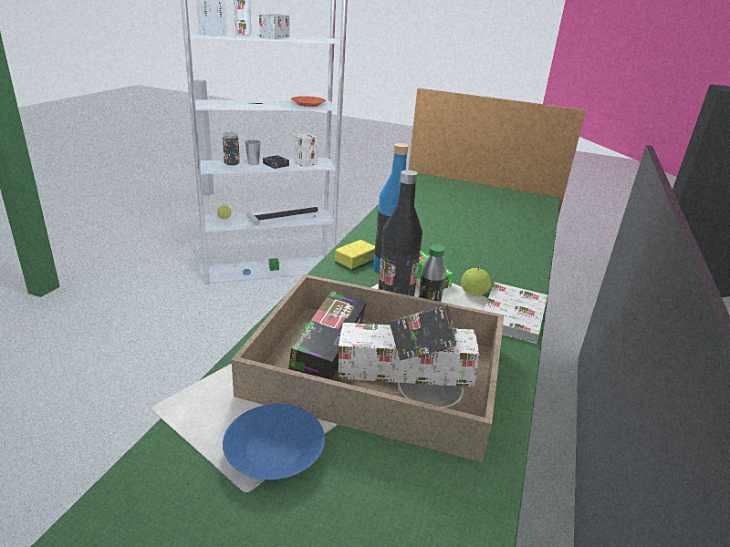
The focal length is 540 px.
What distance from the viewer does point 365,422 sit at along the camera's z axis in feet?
2.664

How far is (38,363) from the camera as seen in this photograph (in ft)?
6.123

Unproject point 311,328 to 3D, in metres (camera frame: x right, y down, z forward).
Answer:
(-0.091, 0.094, 0.919)

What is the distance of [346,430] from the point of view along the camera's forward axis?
2.697ft

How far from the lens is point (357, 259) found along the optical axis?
1271 millimetres

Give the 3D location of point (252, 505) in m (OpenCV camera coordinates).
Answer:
(-0.146, 0.300, 0.695)

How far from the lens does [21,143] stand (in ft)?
6.538

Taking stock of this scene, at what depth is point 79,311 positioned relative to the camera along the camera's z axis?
7.086ft

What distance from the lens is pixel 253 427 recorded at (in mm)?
800

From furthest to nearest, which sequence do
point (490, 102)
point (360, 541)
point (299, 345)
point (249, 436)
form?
1. point (490, 102)
2. point (299, 345)
3. point (249, 436)
4. point (360, 541)

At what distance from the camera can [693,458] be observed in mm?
747

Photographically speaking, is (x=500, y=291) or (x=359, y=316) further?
(x=500, y=291)

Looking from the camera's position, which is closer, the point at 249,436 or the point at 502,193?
the point at 249,436

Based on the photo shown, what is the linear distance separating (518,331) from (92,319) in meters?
1.733

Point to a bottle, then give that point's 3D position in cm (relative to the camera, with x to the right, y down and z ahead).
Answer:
[401, 242], at (7.0, -5.9, 101.1)

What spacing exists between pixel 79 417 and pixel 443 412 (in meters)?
1.356

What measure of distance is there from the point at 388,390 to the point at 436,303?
0.687ft

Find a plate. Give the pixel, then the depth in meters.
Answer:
(273, 441), 0.785 meters

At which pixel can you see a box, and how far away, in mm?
(325, 336), 906 mm

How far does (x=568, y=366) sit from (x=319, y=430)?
1.530 metres
